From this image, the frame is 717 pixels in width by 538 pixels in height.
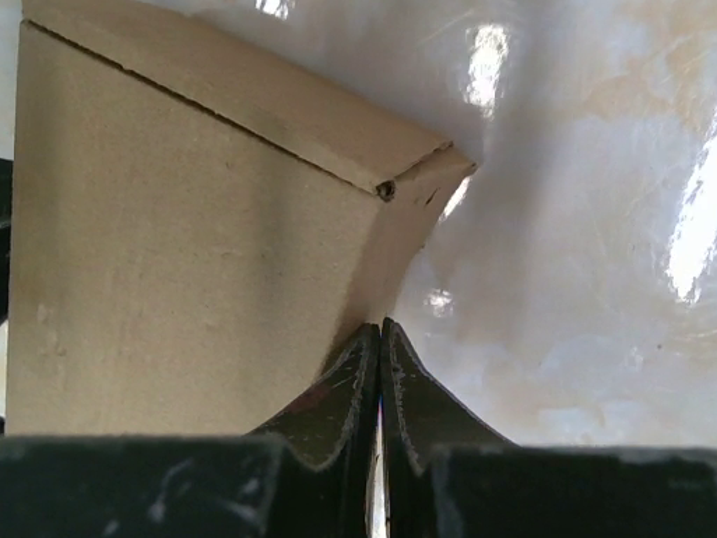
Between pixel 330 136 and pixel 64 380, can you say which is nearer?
pixel 330 136

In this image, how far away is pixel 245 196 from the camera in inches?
4.59

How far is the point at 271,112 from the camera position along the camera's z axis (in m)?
0.110

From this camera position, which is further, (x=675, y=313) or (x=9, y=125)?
(x=9, y=125)

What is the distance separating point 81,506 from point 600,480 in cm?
3.0

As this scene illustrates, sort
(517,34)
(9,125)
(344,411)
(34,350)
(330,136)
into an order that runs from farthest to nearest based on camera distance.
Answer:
(9,125)
(34,350)
(517,34)
(330,136)
(344,411)

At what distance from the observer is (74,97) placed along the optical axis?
0.408ft

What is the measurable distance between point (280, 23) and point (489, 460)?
0.488 ft

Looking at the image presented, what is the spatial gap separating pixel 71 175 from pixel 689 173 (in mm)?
150

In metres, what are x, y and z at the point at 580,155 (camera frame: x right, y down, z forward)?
(0.058, -0.029, 0.138)

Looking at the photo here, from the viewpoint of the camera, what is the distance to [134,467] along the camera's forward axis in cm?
3.4

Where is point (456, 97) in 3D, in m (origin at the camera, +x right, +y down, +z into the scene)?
(0.026, -0.046, 0.144)

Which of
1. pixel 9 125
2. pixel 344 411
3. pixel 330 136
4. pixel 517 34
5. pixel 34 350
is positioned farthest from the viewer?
pixel 9 125

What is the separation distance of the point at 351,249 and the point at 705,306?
9.9 centimetres

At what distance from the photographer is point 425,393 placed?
0.312 feet

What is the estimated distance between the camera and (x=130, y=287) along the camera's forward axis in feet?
0.457

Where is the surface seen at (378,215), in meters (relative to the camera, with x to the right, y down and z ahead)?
(0.004, -0.010, 0.107)

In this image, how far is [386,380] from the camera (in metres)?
0.102

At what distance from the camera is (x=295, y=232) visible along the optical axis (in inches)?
4.53

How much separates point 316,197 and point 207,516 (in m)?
0.084

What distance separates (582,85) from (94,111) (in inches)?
4.52

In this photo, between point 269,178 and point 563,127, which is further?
point 563,127

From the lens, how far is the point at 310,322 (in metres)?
0.122
